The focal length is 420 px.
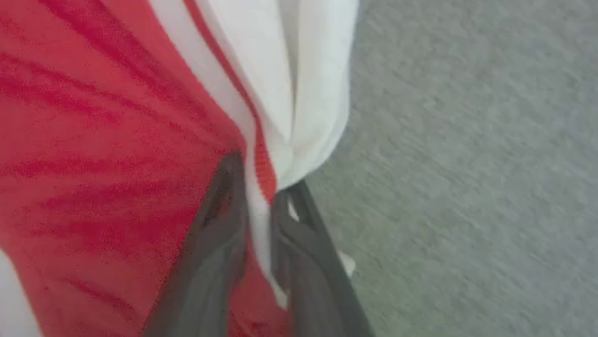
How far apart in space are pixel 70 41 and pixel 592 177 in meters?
0.14

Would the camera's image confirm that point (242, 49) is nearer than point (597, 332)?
Yes

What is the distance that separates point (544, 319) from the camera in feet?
0.38

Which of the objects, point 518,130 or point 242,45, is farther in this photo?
point 518,130

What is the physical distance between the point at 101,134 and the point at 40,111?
0.02 meters

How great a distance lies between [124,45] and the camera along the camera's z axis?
0.10 metres

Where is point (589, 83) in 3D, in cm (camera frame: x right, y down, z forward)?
(7.6, -2.2, 11.7)

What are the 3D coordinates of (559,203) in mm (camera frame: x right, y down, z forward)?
(65, 9, 116)

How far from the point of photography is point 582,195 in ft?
0.38

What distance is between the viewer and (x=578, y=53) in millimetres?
116

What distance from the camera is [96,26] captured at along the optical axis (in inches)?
3.85

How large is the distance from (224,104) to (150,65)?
0.02 metres

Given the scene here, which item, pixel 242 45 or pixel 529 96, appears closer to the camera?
pixel 242 45

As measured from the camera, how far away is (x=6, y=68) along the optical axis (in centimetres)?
9.6

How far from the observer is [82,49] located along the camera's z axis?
9.8cm

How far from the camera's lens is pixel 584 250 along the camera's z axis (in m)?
0.12

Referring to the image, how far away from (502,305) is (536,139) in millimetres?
42

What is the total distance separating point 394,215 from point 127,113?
0.07 meters

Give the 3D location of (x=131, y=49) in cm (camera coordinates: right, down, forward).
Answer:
(-4.1, -2.9, 9.8)

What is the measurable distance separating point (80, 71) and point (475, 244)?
108mm

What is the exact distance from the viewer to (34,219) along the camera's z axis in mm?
98
